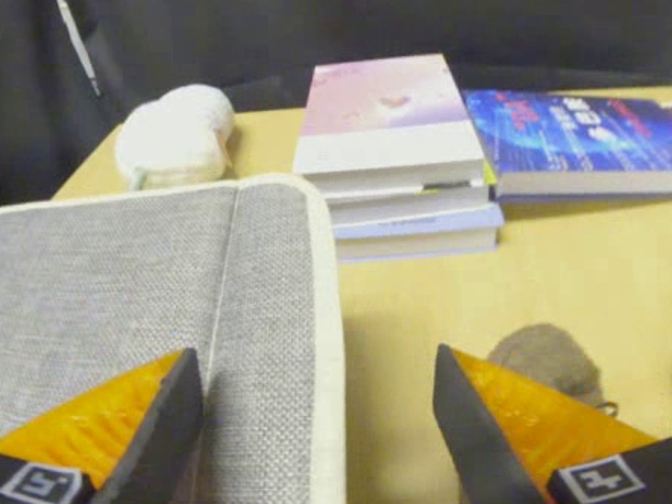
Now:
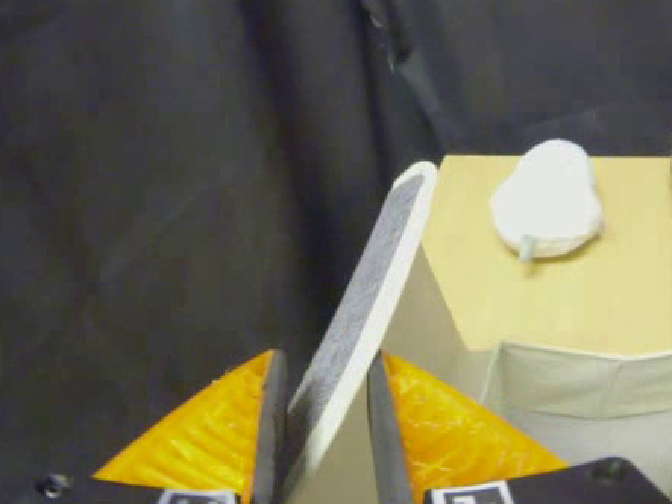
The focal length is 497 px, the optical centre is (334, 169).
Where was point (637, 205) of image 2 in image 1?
[284, 149]
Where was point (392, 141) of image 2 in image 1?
[67, 106]
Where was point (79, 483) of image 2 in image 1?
on the gripper
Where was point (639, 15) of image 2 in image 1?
out of view
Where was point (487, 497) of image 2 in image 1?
on the gripper
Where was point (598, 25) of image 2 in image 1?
out of view
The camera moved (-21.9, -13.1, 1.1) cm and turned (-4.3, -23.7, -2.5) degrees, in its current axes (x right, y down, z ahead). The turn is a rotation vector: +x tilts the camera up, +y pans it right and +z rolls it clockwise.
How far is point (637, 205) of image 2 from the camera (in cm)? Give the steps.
Same point in image 1: (284, 149)
Lens distortion: too large to triangulate
Estimated depth ~ 59.4 cm
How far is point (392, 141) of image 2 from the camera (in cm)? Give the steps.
Same point in image 1: (67, 106)
Lens distortion: too large to triangulate
Estimated depth ~ 88.9 cm
